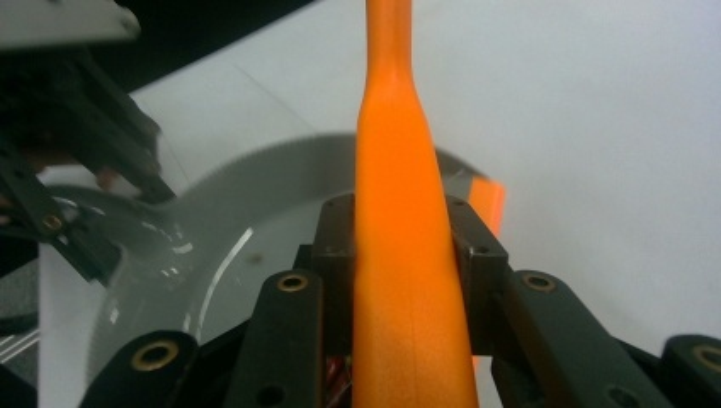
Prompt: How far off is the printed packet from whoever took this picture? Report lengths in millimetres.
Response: Not visible.

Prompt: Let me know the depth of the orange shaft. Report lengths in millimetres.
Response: 81 mm.

